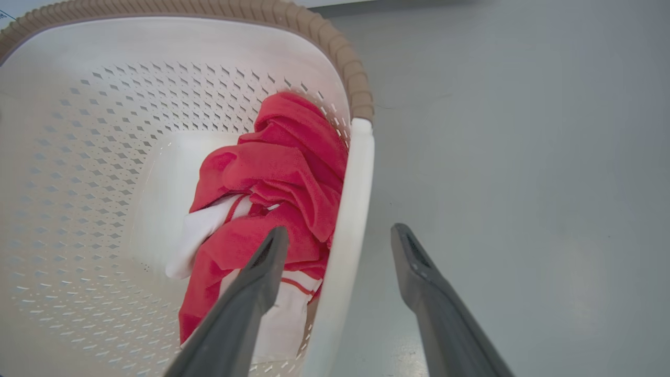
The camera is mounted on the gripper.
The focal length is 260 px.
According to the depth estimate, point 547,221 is 0.213 m from the camera.
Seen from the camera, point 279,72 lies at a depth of 0.153 m.
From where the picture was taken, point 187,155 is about 0.278 m away.
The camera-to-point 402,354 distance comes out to 0.217 m.
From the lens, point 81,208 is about 0.233 m away.
